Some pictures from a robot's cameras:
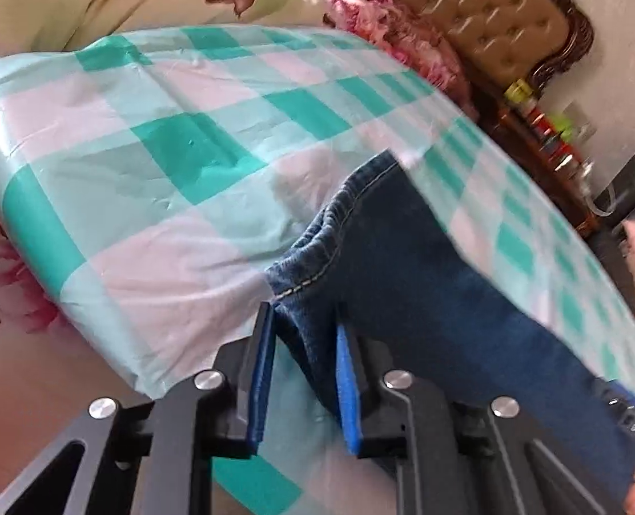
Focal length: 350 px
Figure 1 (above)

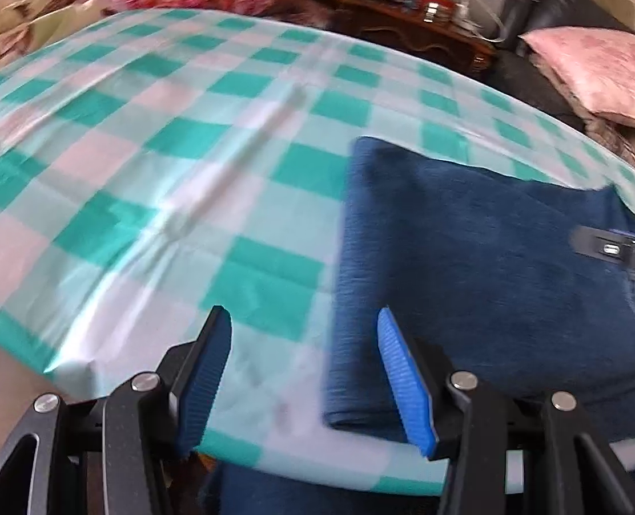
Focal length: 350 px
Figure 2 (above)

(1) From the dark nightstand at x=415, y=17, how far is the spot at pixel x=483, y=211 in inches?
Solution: ~40.4 inches
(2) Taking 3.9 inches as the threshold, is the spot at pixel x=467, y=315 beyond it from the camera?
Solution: Yes
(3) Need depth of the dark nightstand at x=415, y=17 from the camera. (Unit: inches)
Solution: The dark nightstand at x=415, y=17 sits about 36.5 inches away.
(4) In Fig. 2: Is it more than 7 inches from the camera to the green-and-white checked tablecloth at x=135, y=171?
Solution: Yes
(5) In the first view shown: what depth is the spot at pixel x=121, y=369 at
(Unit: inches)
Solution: 4.1 inches.
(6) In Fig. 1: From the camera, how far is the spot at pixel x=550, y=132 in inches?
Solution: Somewhere near 42.2 inches.
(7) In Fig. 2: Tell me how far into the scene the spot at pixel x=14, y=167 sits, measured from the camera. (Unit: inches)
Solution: Close to 7.8 inches.
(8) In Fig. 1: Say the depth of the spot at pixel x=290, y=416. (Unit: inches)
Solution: 4.9 inches, roughly.
